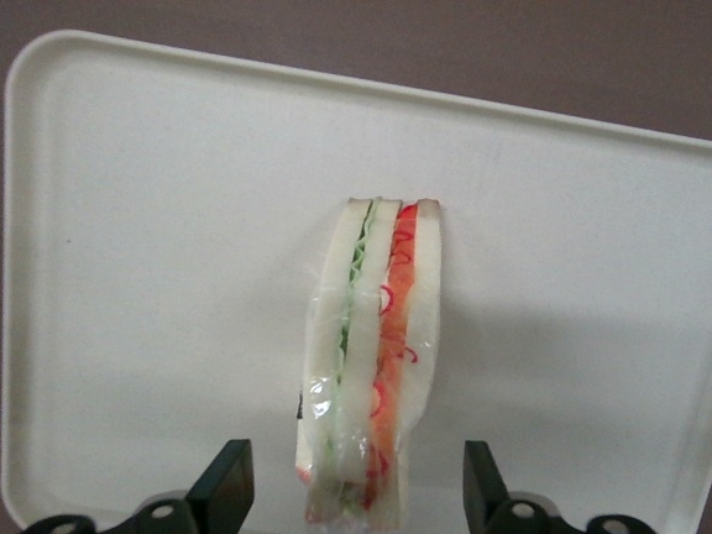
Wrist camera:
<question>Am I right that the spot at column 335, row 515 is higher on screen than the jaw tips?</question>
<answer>no</answer>
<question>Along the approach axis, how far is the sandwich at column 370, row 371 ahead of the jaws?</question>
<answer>1.2 centimeters</answer>
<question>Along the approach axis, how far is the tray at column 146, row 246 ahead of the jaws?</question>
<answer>8.9 centimeters</answer>
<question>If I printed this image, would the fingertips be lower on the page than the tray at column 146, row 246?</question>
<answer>yes</answer>
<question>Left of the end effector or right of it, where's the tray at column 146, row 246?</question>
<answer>left</answer>
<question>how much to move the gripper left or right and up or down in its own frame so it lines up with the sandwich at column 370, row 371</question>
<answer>0.3 centimeters to the right, 2.6 centimeters up</answer>
